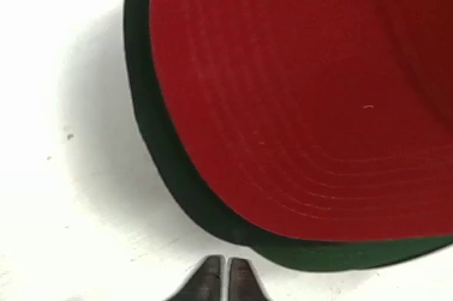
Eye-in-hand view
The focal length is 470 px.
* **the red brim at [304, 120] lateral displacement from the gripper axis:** right by 2.7 centimeters
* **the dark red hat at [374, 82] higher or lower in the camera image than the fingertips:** higher
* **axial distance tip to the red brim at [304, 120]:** 5.0 centimeters
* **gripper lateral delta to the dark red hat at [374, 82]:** right by 4.7 centimeters
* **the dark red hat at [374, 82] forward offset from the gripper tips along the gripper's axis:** 4.7 centimeters
